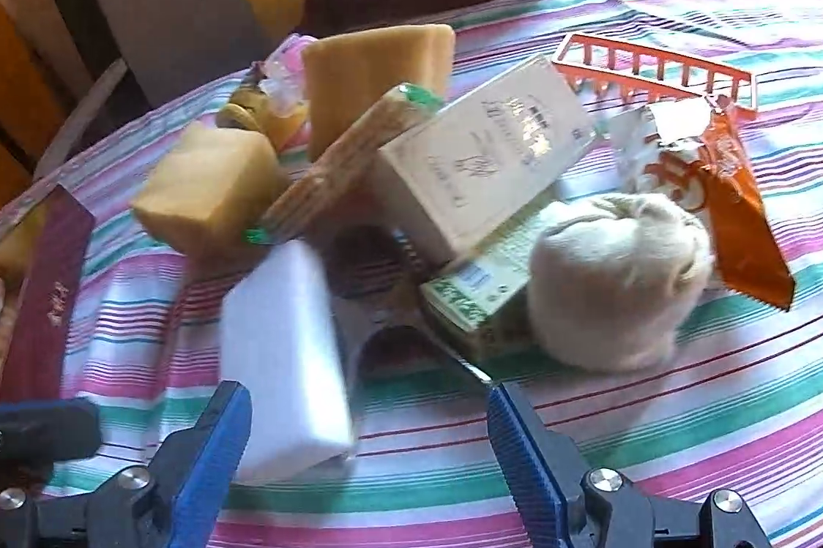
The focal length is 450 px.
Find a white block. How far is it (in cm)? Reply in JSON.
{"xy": [290, 363], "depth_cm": 17.5}
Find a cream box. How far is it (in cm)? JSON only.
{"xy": [480, 151], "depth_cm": 18.8}
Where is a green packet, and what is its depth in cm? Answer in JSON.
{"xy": [473, 298], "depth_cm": 17.4}
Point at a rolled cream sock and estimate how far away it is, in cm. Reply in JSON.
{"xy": [618, 284], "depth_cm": 12.8}
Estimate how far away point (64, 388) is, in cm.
28.6
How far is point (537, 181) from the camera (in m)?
0.20
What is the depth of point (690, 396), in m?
0.14
